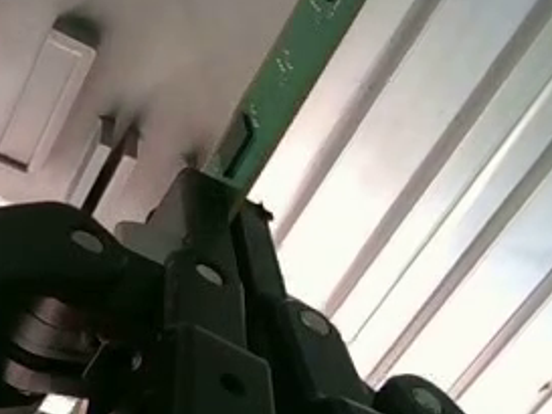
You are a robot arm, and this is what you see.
### What distance separates the spot at (510, 362) from the camera? Report lengths in centimetres. Just the number.
38.4

### Not the pixel distance, the real one: how far is the spot at (516, 312) from the spot at (350, 249)? Report lengths in centimetres. Just the number.
8.4

### Say the depth of the spot at (516, 312). Report lengths in centimetres. Just the number.
37.1

### How far is the spot at (488, 104) from where the picture was taken? Report lengths in centimetres. Just the number.
32.5

### Please report the distance between the lens and the spot at (231, 330). Report lengths in centimetres. Just the number.
11.2

### I'm wondering how far the spot at (488, 104) is from the spot at (476, 204). Report lengths in centimetres. Just the number.
4.3

### Is the spot at (350, 249) out past 20 centimetres from the camera?
Yes.

